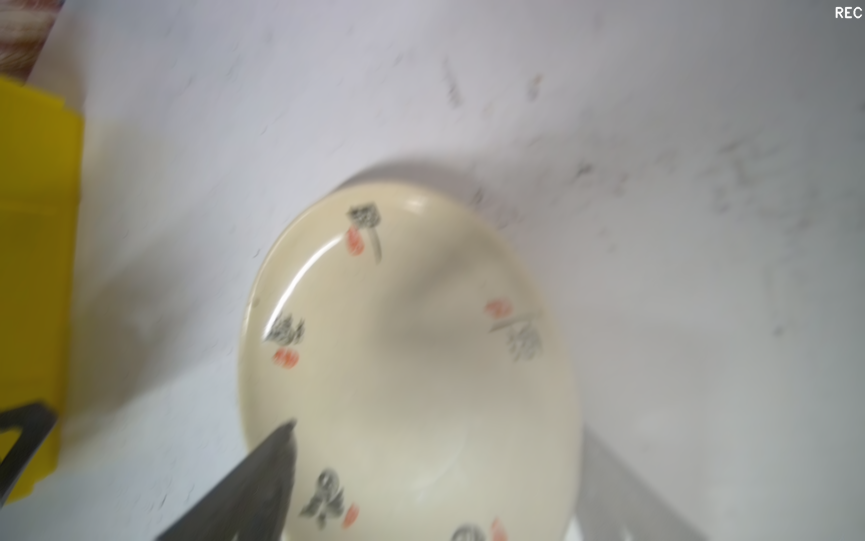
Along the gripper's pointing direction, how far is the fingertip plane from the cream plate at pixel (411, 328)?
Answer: 3.2 cm
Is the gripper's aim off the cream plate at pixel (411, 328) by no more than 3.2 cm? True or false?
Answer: True
